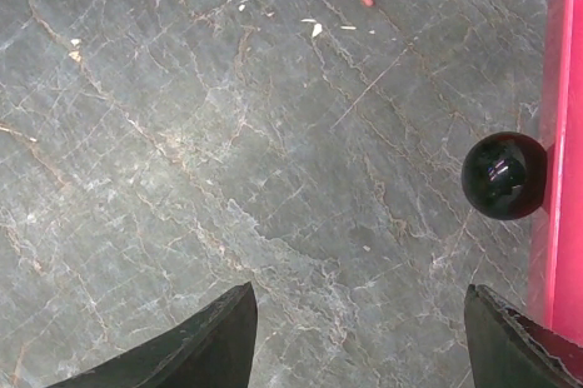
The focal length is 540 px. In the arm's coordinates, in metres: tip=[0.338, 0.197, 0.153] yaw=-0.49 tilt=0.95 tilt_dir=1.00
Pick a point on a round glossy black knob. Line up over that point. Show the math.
Round glossy black knob: at (506, 163)
Where the gripper would land: (333, 280)
Error right in the picture ≈ 0.050 m
Error up in the picture ≈ 0.042 m
Picture right, in the arm's axes = (cos(yaw), sin(yaw)) = (cos(-0.49), sin(-0.49)) = (0.882, -0.471)
Picture up, in the arm's axes = (-sin(yaw), cos(yaw)) = (0.471, 0.882)
Move = error right * picture right + error up * picture up = 0.050 * (0.882, -0.471) + 0.042 * (0.471, 0.882) = (0.064, 0.013) m
Target = tip + move = (0.338, 0.197) + (0.064, 0.013) = (0.402, 0.210) m
Distance to move = sqrt(0.064^2 + 0.013^2) = 0.065 m
Lined up before the move (within 0.02 m)? 0.065 >= 0.02, so no
